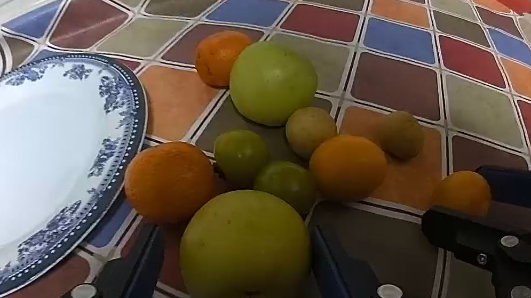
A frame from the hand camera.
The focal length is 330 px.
open gripper how much for the big green fruit @ (273, 81)?
Answer:
47 millimeters
Find the depth of the blue-and-white plate @ (24, 167).
Answer:
183 millimeters
